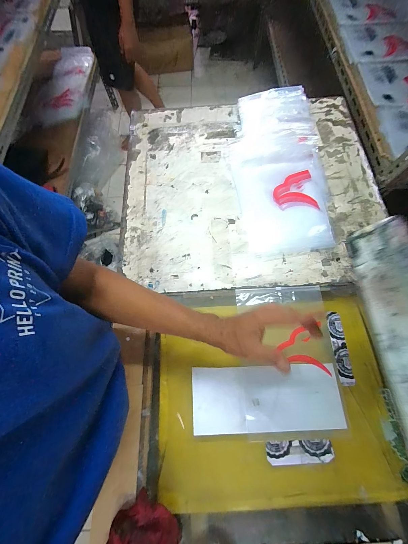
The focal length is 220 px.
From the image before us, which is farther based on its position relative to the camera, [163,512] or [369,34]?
[369,34]

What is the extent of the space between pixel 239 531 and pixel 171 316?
0.401 m

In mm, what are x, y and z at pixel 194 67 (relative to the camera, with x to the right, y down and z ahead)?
(-89, -1976, 2136)

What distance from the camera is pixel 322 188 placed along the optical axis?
606 millimetres

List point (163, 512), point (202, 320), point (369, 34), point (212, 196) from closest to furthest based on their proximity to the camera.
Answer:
point (202, 320)
point (163, 512)
point (212, 196)
point (369, 34)

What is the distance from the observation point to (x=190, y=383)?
50.2cm

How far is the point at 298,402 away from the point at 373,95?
86.1cm

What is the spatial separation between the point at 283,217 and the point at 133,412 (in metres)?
0.573

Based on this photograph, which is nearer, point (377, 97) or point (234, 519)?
point (234, 519)

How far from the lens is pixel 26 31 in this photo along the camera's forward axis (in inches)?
40.89

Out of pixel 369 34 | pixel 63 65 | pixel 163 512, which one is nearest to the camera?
pixel 163 512

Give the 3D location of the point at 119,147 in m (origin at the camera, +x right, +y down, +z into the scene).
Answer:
(-0.622, -0.924, 1.637)

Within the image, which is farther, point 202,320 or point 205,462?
point 205,462

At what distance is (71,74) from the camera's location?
1330 millimetres

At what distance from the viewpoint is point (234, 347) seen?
0.311 m

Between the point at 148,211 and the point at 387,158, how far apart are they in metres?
0.653

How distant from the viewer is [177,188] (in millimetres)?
636

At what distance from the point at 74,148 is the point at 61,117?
169 mm

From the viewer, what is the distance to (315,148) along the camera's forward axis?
2.077 ft

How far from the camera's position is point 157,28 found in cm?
169.4

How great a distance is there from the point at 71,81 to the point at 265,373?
1831mm

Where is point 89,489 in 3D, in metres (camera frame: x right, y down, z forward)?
(-0.120, 0.228, 0.231)

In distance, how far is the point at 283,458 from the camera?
412 mm
